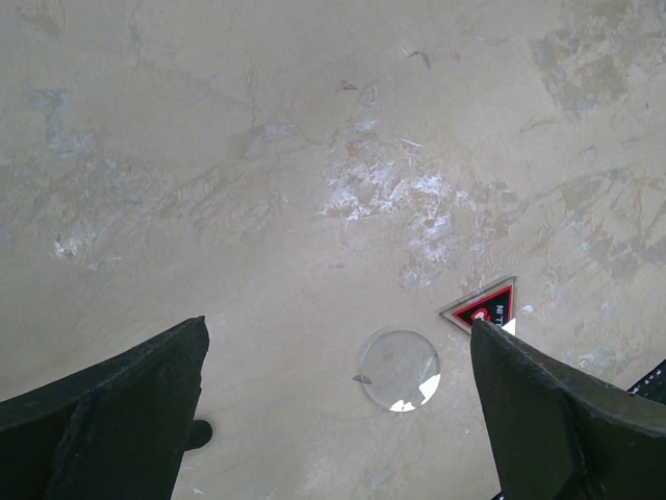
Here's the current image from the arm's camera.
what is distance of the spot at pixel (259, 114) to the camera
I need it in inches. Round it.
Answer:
14 inches.
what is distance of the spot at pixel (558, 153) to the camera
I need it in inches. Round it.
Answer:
15 inches.
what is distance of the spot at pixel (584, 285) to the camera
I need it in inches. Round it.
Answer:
15 inches.
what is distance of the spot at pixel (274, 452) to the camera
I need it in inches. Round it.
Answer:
13 inches.
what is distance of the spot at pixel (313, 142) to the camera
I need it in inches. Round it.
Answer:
14 inches.
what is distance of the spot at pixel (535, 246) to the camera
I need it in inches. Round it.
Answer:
15 inches.
